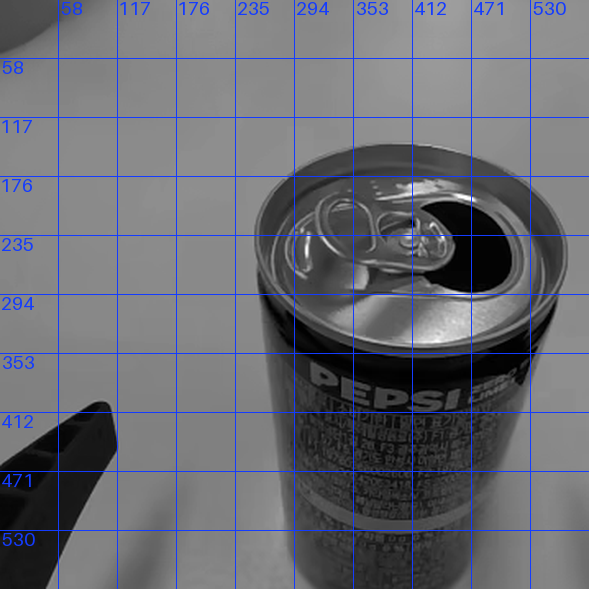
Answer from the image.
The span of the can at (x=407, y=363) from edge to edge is 4.7 cm.
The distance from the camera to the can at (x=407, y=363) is 9.4 cm.
